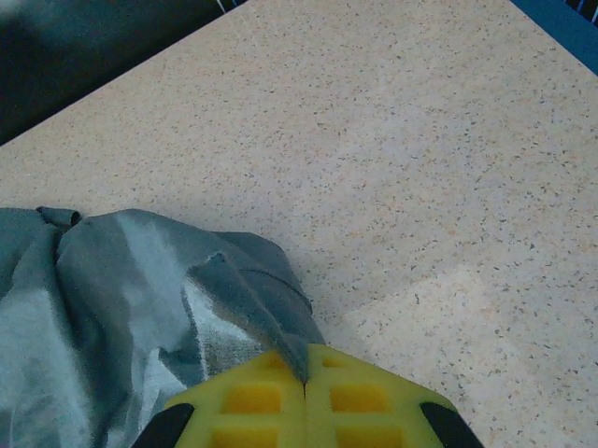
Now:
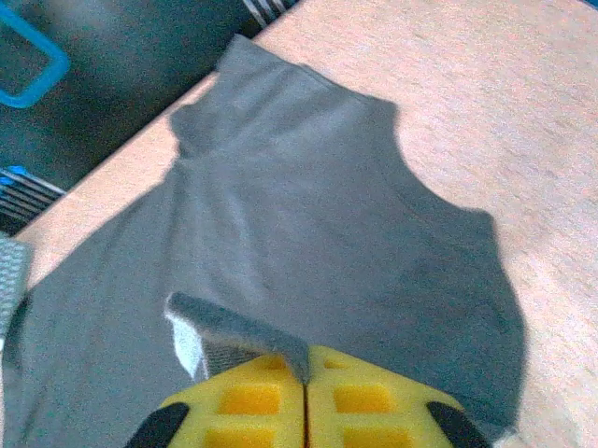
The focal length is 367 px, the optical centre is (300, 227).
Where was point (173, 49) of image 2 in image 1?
[108, 19]
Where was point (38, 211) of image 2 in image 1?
out of view
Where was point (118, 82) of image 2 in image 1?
[32, 47]
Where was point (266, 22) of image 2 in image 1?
[225, 6]
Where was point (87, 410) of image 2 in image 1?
out of view
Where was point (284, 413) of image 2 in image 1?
on the gripper
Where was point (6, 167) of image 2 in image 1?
out of view
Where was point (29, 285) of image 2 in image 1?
out of view
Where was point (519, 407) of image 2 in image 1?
out of view
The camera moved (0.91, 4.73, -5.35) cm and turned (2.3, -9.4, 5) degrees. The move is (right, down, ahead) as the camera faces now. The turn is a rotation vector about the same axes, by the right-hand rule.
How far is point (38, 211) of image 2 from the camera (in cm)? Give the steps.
Match in image 1: out of view, so can't triangulate
Estimated depth ≈ 72.8 cm
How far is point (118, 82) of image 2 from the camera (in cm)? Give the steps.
Match in image 1: (32, 47)
Lens distortion: small
With the camera's turn undone = (32, 47) rotated by (-2.3, 9.4, -5) degrees = (107, 100)
Shift in y = 100 - 82 = 18 px
Pixels from centre = 100 - 227 = -127 px
Depth = (focal length · move down - pixels from centre · move ahead) / shift = (367 · 4.73 - (-127) · (-5.35)) / 18 = (1735.91 - 679.45) / 18 = 1056.46 / 18 = 58.7 cm
